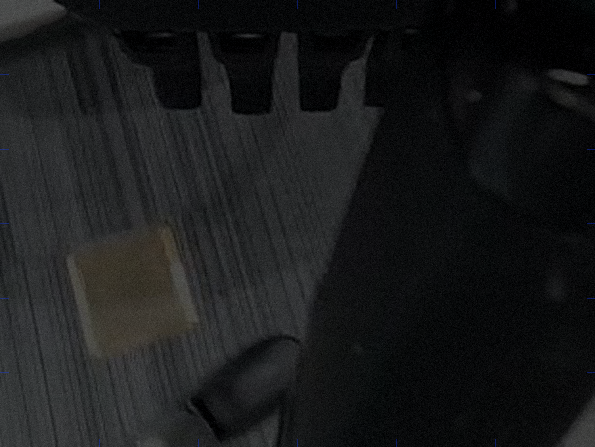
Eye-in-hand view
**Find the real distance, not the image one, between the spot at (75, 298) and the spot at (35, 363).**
7.7 centimeters

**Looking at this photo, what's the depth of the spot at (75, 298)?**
61.8 centimeters

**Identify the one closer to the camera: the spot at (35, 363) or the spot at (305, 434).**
the spot at (305, 434)

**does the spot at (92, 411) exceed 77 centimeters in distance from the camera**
no

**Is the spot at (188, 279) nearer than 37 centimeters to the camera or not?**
no

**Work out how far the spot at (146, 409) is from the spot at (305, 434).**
56.6 centimeters

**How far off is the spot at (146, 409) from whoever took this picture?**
59.8 centimeters

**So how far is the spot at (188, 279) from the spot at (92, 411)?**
16.3 centimeters

